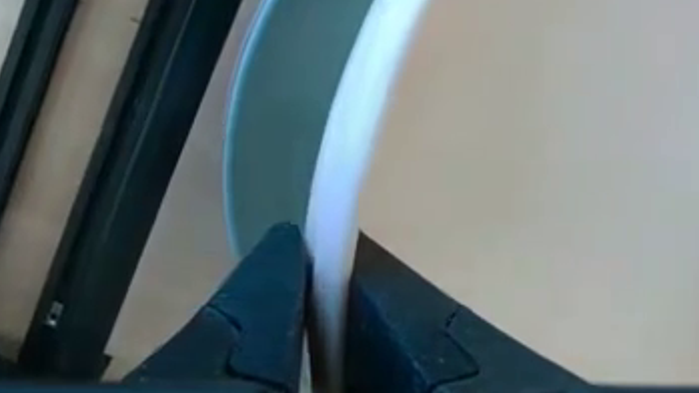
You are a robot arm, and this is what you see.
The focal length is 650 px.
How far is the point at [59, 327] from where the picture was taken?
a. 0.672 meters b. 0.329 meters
b
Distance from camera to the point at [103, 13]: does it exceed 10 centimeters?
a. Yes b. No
a
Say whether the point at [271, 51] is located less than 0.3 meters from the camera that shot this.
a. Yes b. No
a
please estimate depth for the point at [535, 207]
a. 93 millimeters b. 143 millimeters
b
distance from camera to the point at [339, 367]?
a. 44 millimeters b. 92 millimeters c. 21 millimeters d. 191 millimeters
b
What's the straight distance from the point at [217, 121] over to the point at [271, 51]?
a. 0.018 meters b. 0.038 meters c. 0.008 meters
b
